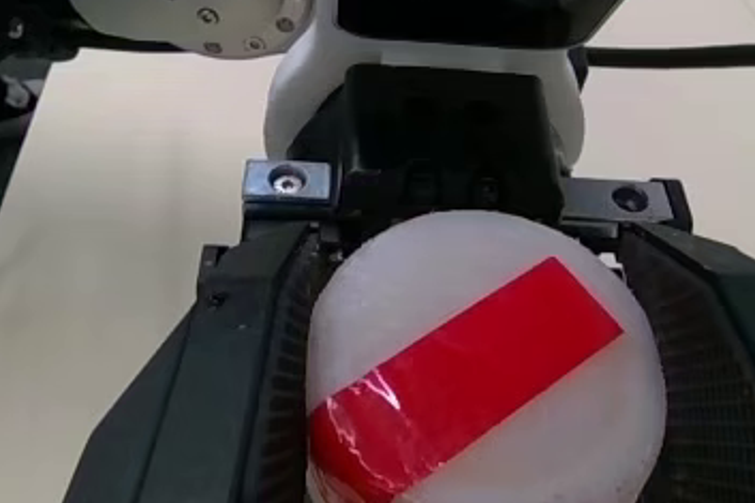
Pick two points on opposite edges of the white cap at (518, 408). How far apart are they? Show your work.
Physical size ≈ 3.5 cm
Endpoints: (309, 408), (664, 408)
Apparent size = 664 - 309 = 355 px
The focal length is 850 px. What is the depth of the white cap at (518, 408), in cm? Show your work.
Depth = focal length · physical size / apparent size = 850 · 3.5 / 355 = 8.4 cm
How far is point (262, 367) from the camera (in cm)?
7.3
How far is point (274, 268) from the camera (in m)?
0.087
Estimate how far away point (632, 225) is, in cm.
10.4
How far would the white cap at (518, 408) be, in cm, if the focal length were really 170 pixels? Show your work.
Depth = focal length · physical size / apparent size = 170 · 3.5 / 355 = 1.7 cm
